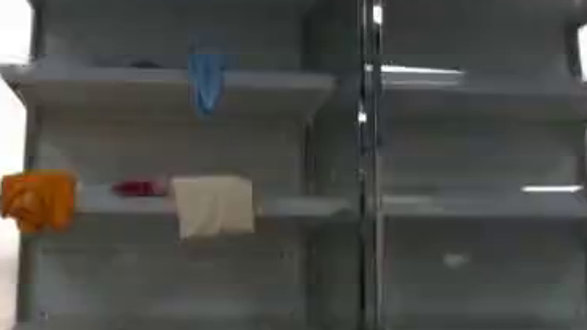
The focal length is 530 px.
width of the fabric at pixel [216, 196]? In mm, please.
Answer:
I'd say 198 mm.
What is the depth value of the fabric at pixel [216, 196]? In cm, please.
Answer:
Its depth is about 134.5 cm.
